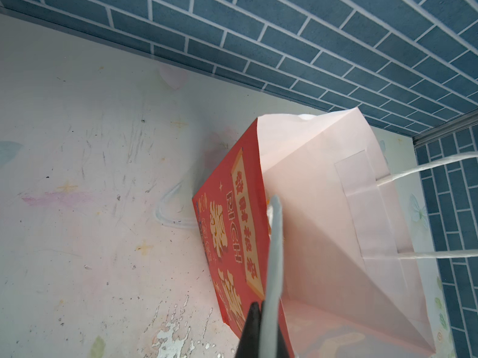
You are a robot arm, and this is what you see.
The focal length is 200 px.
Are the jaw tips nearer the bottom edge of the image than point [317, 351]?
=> no
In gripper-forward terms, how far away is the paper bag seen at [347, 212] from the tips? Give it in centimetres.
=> approximately 13.6cm
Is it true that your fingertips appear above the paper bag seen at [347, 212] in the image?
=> no
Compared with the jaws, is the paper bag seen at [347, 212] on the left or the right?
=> right
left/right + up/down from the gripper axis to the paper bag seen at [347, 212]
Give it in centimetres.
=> 10.2cm right and 3.7cm down
